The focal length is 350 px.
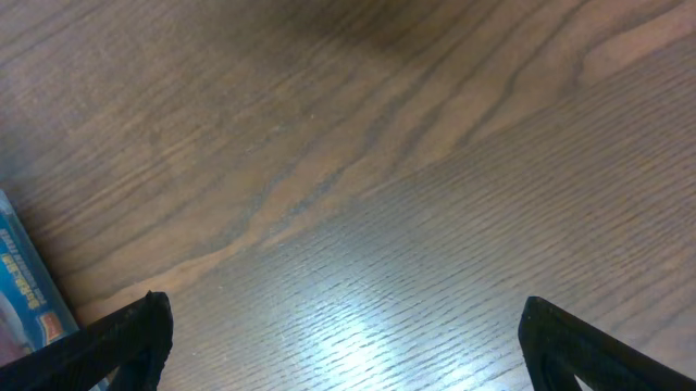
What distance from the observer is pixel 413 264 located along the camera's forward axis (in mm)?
228

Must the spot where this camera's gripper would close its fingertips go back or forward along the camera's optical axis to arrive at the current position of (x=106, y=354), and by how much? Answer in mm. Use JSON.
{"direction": "back", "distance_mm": 24}

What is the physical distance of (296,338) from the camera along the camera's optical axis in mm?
243

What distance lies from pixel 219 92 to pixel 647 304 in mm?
299

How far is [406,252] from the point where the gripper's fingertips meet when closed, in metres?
0.138

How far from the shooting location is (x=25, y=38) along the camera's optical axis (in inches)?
9.37

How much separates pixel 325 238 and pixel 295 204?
0.098ft

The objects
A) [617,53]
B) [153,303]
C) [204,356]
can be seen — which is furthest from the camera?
[204,356]

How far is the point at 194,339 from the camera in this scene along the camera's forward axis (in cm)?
25.2

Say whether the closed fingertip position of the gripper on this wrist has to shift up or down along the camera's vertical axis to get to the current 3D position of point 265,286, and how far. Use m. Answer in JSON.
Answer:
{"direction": "down", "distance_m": 0.028}

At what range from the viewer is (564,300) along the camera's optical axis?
220 millimetres

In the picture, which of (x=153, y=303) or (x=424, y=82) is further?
(x=424, y=82)

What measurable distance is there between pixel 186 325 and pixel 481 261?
8.20 inches

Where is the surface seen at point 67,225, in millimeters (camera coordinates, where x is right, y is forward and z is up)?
(-200, 252, -23)

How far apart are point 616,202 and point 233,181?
238 millimetres

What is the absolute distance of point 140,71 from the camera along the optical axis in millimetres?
232

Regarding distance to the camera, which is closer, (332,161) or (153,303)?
(153,303)

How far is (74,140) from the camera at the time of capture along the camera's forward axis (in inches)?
9.58

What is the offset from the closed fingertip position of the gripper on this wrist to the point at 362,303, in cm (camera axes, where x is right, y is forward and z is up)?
(1.2, 14.0, -3.8)

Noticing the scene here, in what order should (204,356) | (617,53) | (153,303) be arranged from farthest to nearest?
(204,356) > (617,53) > (153,303)

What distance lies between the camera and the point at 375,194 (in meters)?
0.225

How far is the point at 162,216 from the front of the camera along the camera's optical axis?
24.3 cm

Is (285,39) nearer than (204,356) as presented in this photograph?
Yes

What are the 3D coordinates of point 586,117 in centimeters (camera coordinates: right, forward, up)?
(14.2, 20.5, 4.5)

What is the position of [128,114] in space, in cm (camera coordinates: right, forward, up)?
(-14.6, 23.7, 5.4)

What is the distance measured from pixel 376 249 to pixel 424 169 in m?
0.059

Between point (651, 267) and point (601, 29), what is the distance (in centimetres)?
14.4
